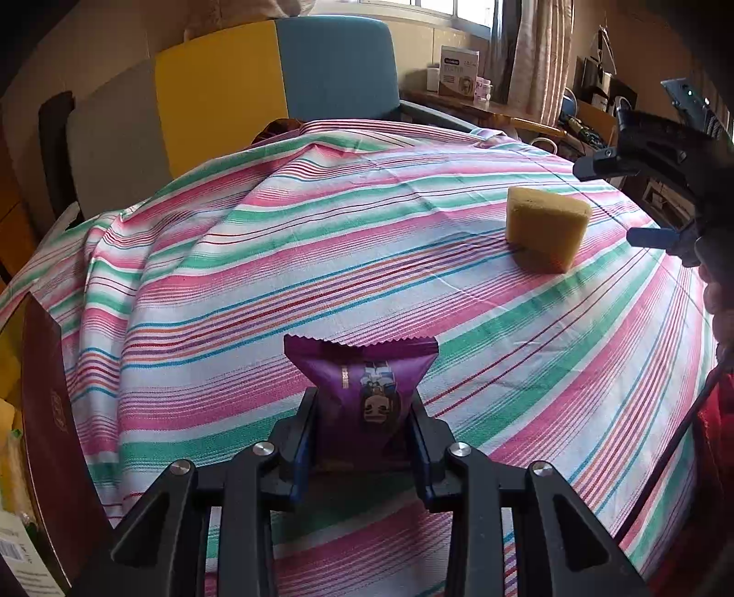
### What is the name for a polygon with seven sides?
A polygon with seven sides is called a heptagon.

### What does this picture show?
A black gripper holds a small purple packet over a table with a striped cloth, with a yellow sponge-like block further back and another black gripper at the right.

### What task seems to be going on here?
Picking up a small purple packet

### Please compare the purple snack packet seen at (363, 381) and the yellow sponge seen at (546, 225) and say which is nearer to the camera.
purple snack packet

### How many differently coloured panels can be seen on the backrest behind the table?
There are three coloured panels on the backrest.

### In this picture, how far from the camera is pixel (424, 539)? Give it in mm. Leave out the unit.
87

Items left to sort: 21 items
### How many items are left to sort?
There are 21 items left to sort.

